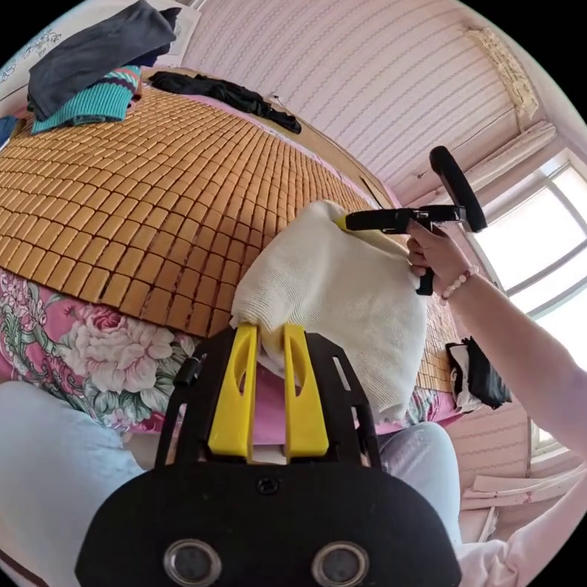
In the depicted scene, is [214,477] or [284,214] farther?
[284,214]

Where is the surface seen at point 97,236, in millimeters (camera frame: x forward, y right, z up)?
(198, -258, 87)

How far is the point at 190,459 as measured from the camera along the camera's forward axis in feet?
0.151

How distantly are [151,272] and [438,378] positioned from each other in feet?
2.999

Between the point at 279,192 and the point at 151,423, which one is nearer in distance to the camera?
the point at 151,423

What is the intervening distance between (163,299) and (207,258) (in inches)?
3.82

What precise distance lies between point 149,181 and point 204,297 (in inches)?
9.89

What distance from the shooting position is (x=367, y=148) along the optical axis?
176.6 cm

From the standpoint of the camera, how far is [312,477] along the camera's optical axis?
0.042 m

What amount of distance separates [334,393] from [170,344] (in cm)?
20.6

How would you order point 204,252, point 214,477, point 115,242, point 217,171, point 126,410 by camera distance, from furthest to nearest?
point 217,171, point 204,252, point 115,242, point 126,410, point 214,477

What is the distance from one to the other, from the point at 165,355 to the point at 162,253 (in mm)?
142

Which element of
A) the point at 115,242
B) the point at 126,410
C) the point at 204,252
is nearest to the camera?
the point at 126,410

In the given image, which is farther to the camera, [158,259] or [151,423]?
[158,259]

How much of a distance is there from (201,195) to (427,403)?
0.806m

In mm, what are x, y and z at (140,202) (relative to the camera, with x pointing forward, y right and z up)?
(261, -237, 155)

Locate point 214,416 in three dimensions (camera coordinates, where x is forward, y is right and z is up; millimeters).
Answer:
(62, -28, -43)

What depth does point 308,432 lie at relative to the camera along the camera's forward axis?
0.199ft

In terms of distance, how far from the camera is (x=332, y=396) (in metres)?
0.075

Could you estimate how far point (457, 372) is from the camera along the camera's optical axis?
726 millimetres

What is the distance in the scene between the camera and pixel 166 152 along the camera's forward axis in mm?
353

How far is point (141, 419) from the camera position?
16.4cm

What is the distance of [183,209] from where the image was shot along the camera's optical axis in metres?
0.306
